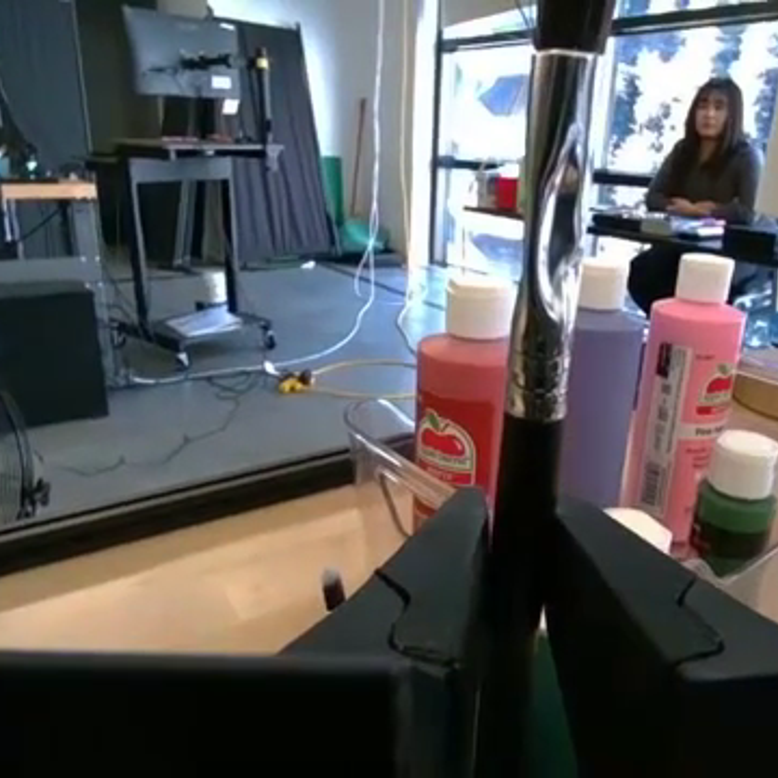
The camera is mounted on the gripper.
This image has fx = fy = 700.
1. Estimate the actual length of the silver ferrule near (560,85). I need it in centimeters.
around 4.3cm
